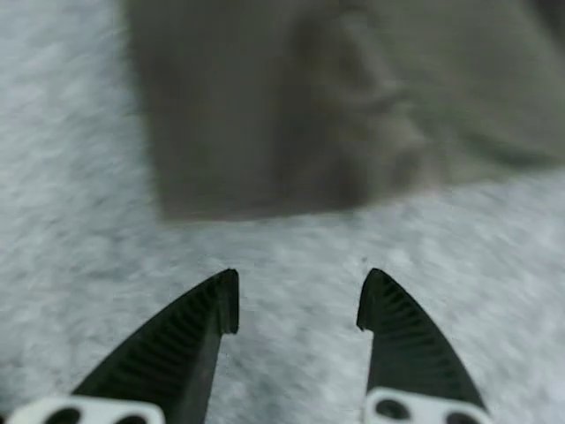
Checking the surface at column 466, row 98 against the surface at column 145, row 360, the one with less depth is the surface at column 145, row 360.
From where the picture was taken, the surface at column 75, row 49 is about sixteen centimetres away.
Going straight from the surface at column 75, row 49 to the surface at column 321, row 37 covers ten centimetres.
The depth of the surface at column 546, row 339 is sixteen centimetres.
